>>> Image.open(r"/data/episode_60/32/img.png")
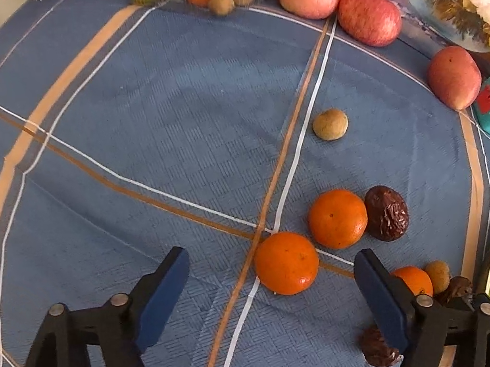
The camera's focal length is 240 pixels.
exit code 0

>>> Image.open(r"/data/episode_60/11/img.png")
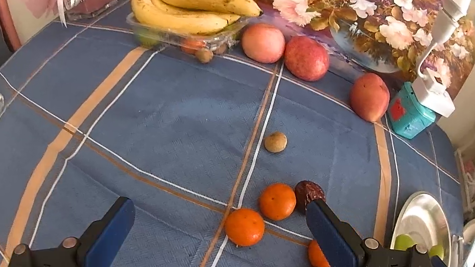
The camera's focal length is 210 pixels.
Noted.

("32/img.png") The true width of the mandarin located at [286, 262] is 0.036m.
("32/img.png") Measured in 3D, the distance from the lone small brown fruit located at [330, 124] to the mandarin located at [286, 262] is 0.103m.
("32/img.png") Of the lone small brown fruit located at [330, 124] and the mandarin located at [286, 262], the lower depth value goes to the mandarin.
